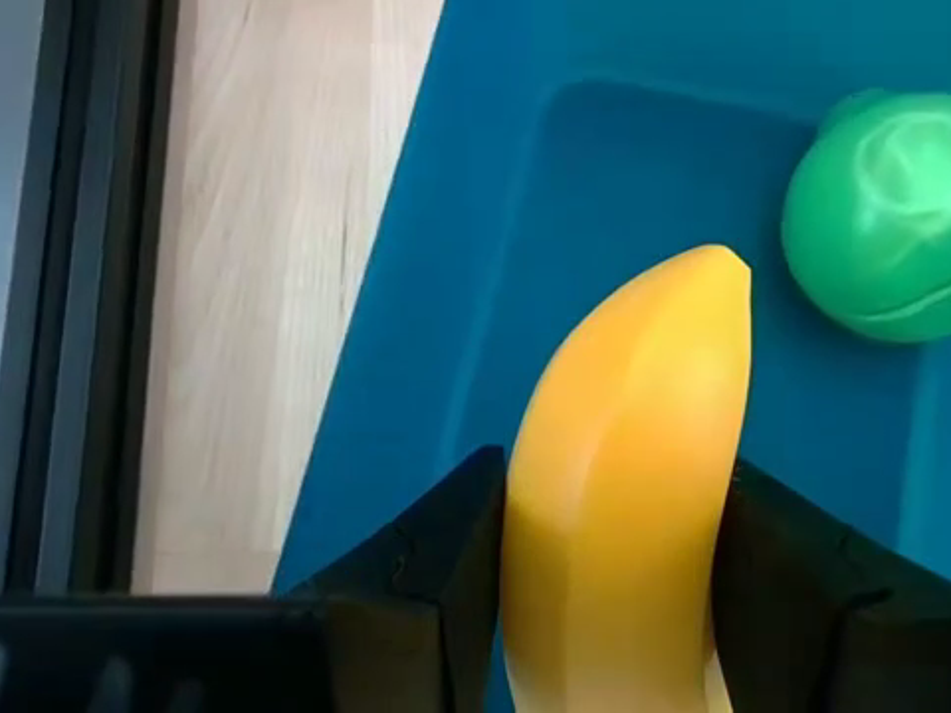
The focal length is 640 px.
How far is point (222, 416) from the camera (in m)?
0.148
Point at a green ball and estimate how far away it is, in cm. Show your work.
Position in the image: (924, 197)
Edges: (918, 342), (926, 93)
Size in pixels = √((926 - 918)² + (342 - 93)²) = 249 px
Physical size ≈ 4.7 cm
Depth = focal length × physical size / size in pixels = 640 × 4.7 / 249 = 12.1 cm
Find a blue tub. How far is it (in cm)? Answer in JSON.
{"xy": [617, 119], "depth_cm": 16.2}
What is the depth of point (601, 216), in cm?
15.8
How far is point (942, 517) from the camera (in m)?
0.145
